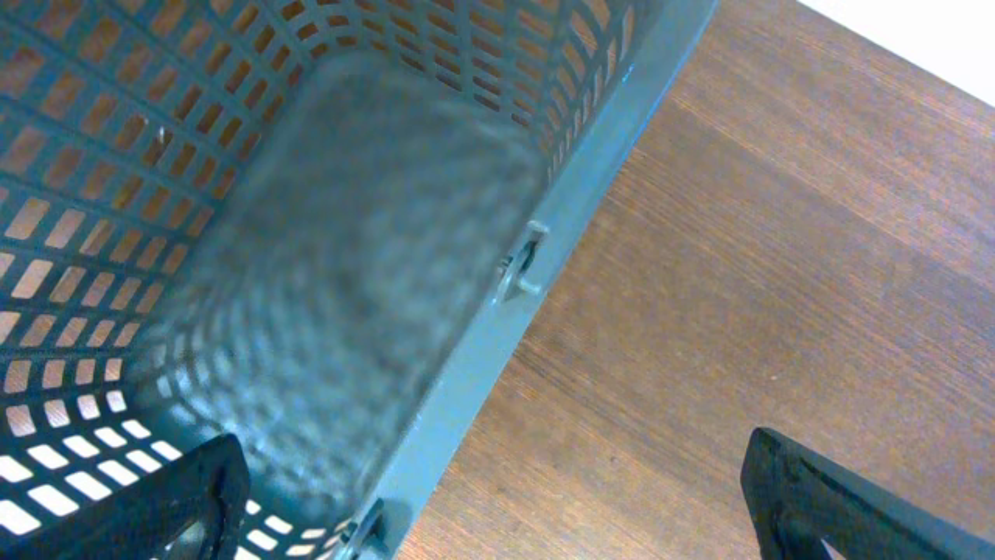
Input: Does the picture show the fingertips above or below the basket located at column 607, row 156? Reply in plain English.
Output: The fingertips appear below the basket located at column 607, row 156 in the picture.
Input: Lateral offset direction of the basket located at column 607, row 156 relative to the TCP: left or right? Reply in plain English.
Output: Pretty sure it's right.
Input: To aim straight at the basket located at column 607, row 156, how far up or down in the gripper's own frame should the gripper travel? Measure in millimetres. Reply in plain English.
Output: You need 38 mm up.
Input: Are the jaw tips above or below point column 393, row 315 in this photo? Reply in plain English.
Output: The jaw tips appear below point column 393, row 315 in the photo.
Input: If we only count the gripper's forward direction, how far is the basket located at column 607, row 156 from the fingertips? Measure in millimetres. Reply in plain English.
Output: Approx. 89 mm.
